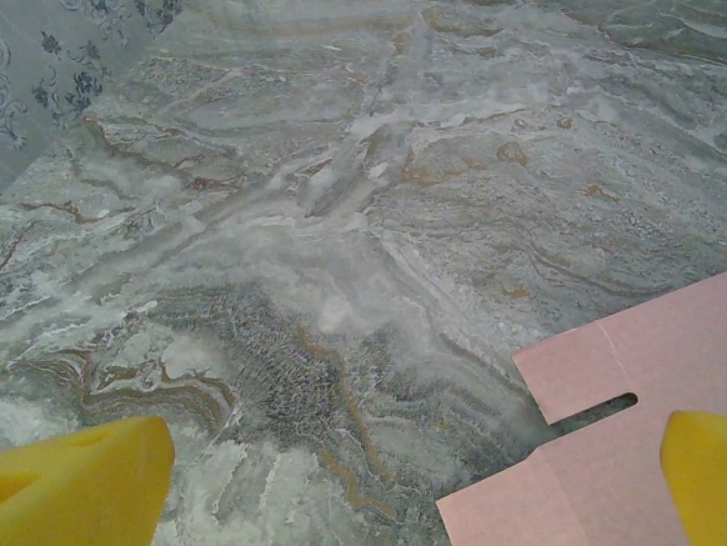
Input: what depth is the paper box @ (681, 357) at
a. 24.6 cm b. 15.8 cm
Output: b.
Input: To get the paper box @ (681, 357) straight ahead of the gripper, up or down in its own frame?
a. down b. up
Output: a.
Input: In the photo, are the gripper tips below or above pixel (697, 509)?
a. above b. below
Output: a.
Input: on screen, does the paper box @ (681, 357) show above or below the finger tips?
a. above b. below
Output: a.
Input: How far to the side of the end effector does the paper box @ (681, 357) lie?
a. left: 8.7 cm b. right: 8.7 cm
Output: b.
